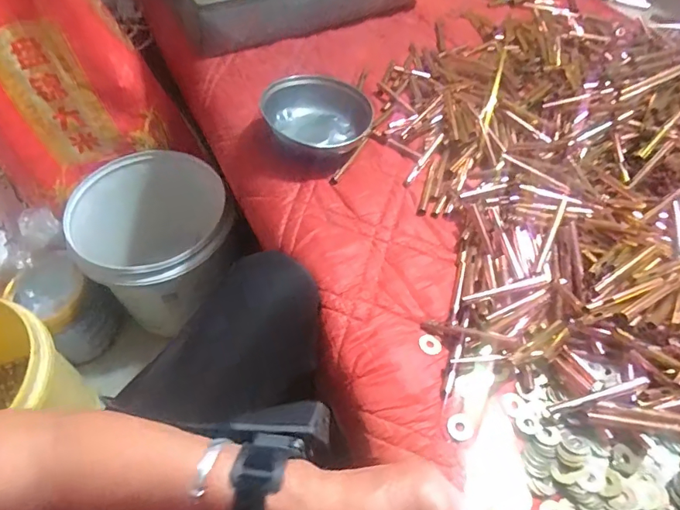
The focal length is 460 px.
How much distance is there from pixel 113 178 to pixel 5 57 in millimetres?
245

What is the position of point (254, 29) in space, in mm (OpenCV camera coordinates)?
(-146, -384, 784)

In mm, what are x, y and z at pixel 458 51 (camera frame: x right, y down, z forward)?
(192, -328, 742)

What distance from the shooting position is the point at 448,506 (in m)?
0.283

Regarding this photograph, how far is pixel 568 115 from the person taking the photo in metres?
0.616

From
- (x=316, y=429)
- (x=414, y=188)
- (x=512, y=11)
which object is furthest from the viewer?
(x=512, y=11)

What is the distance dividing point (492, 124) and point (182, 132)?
1.918 ft

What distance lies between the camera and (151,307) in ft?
2.617

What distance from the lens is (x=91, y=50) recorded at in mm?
747

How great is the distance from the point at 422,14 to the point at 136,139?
0.568m

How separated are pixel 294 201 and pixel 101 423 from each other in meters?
0.312

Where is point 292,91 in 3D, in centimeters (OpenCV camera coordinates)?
(-6.5, -22.2, 62.5)

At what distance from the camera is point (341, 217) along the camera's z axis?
537 mm

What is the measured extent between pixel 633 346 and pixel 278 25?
0.702 meters

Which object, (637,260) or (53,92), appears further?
(53,92)

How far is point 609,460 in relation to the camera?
380 millimetres

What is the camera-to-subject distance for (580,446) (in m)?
0.388

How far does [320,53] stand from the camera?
76.4 cm

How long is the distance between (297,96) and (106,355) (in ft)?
1.923

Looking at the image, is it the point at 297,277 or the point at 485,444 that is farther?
the point at 297,277

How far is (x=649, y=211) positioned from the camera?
526mm

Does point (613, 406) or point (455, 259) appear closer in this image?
point (613, 406)

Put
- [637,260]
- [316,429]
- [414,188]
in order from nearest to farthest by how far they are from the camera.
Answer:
[316,429] → [637,260] → [414,188]
